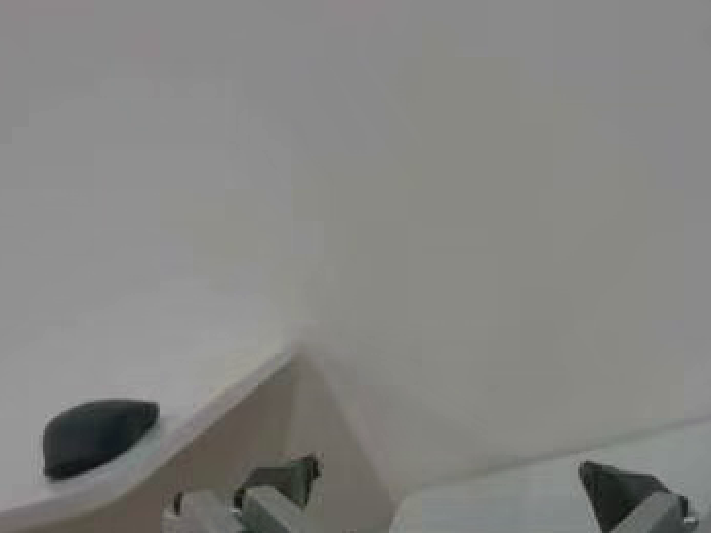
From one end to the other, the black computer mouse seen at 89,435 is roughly 0.088 m.
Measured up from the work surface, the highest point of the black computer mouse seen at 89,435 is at 0.241 m.
